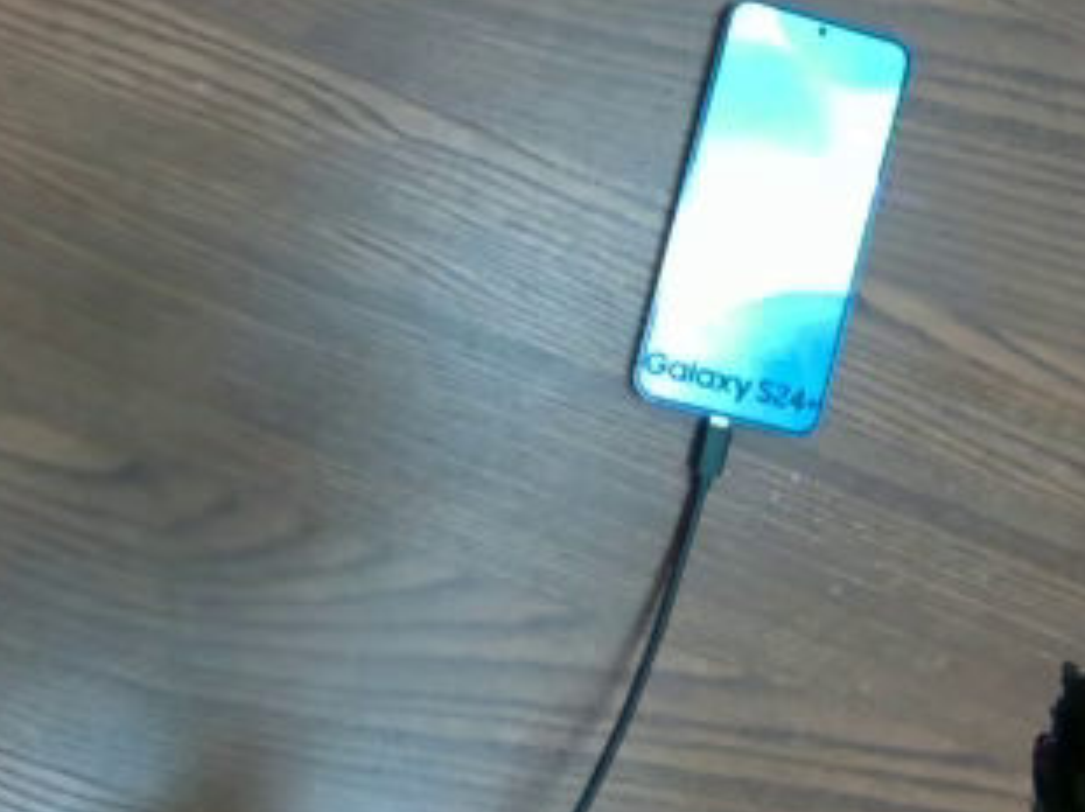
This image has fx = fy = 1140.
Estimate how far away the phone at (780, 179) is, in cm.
43.2
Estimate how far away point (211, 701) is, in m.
0.428
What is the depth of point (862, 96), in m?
0.434
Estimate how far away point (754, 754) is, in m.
0.449
